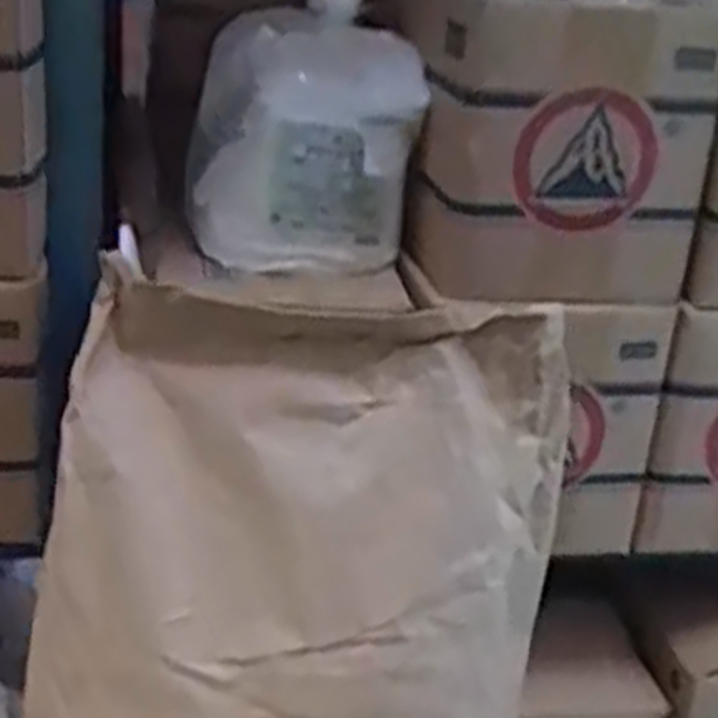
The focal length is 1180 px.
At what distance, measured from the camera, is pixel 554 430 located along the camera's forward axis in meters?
0.977

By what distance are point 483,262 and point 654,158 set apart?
0.559 ft

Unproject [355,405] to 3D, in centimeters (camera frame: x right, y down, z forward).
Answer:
(-0.3, 3.7, 94.7)

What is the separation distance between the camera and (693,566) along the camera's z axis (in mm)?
1182

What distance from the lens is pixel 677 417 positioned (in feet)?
3.708

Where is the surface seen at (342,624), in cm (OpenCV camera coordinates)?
(-1.3, 20.5, 90.4)

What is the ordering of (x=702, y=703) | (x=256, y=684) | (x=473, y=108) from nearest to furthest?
(x=256, y=684), (x=473, y=108), (x=702, y=703)

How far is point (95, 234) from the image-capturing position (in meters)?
1.127

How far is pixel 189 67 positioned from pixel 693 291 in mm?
603

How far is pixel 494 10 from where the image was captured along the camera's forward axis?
37.95 inches

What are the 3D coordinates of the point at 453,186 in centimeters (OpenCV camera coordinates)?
(8.1, -14.9, 103.0)

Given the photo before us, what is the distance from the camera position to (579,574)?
116.2 cm

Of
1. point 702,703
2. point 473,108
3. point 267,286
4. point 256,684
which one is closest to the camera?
point 256,684

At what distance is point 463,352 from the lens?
36.98 inches

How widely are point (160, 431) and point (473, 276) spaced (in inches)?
13.04

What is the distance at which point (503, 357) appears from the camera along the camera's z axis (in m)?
0.956

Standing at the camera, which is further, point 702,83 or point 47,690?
point 702,83

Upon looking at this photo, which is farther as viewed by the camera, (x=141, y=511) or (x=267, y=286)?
(x=267, y=286)

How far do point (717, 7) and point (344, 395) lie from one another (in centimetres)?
43.9

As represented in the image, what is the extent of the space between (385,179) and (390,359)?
0.655 ft

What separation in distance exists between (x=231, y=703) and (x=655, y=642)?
502mm

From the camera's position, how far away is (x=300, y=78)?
1.080 metres

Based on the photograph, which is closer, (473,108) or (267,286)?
(473,108)
